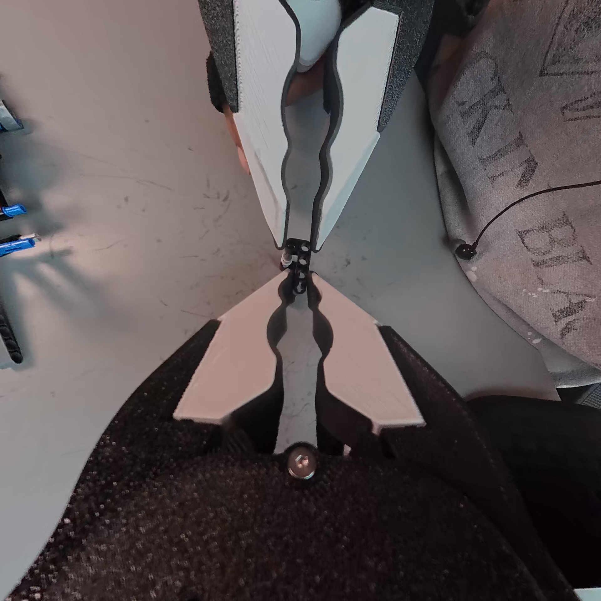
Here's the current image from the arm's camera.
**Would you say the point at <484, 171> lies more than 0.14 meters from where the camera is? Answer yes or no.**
yes

